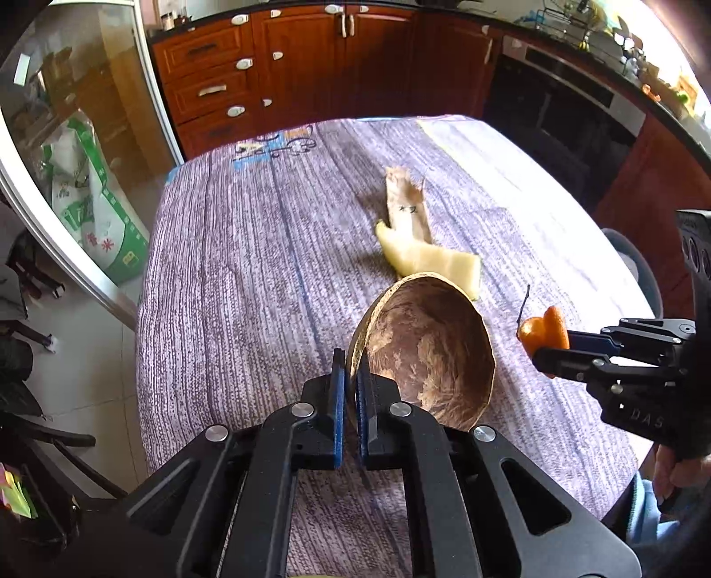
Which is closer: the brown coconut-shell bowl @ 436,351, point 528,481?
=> The brown coconut-shell bowl @ 436,351 and point 528,481 differ in depth, and the closer of them is point 528,481.
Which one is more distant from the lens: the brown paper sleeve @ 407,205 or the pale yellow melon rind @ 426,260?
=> Between the brown paper sleeve @ 407,205 and the pale yellow melon rind @ 426,260, the more distant from the lens is the brown paper sleeve.
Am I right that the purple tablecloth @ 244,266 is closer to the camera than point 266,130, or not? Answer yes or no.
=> Yes
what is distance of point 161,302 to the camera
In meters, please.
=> The estimated depth of point 161,302 from the camera is 0.207 m.
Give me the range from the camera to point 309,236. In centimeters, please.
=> The estimated depth of point 309,236 from the camera is 24.2 cm.
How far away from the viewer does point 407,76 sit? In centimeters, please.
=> In camera coordinates, point 407,76 has a depth of 108.3 cm.
